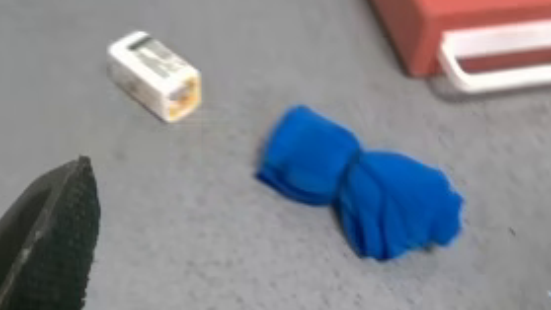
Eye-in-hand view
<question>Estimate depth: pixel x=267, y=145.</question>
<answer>~573 mm</answer>
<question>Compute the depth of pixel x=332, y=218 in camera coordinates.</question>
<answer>~525 mm</answer>
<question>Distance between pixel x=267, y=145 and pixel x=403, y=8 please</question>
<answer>~193 mm</answer>
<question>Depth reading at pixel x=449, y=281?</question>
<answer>~494 mm</answer>
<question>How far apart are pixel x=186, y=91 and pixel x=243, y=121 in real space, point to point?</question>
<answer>~59 mm</answer>
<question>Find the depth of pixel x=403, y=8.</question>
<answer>~626 mm</answer>
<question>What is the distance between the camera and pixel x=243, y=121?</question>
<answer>~589 mm</answer>
